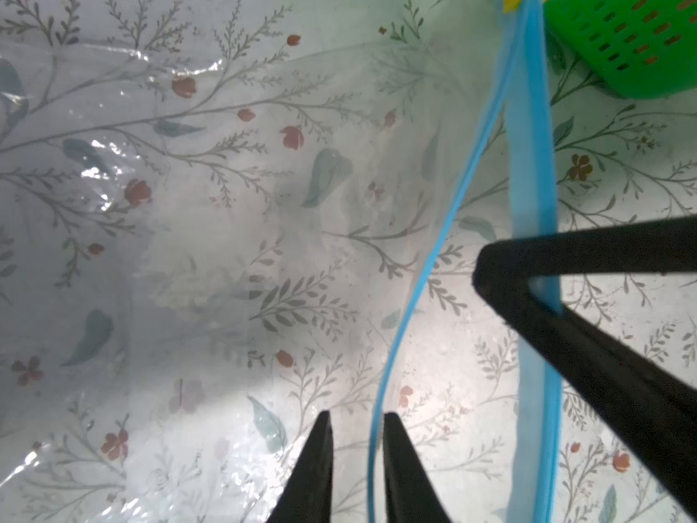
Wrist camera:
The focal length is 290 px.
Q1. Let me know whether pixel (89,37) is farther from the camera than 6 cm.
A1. yes

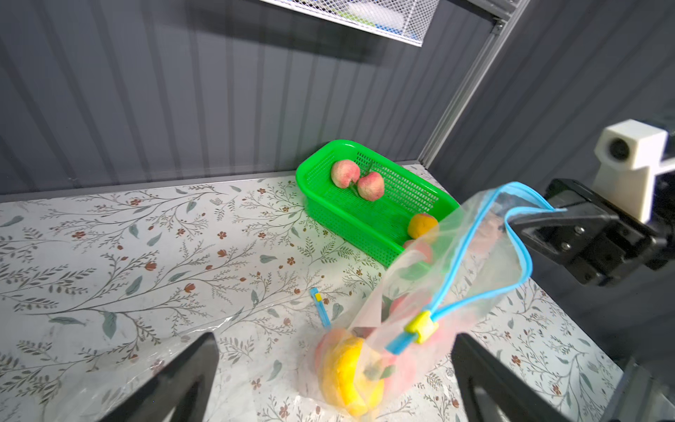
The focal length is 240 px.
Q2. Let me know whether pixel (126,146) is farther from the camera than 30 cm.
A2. yes

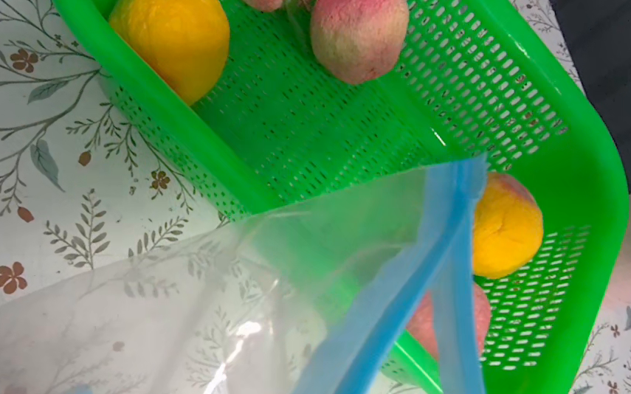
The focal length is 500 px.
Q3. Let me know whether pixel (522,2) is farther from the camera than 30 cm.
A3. yes

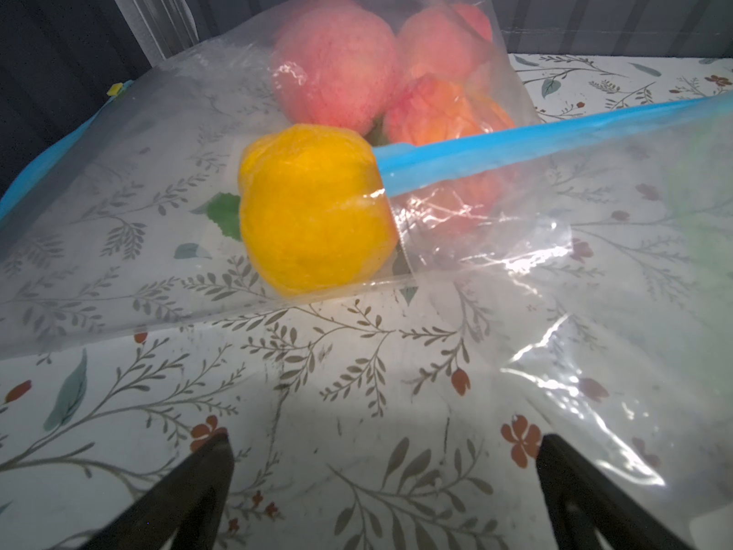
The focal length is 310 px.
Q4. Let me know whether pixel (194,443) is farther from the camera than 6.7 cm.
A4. yes

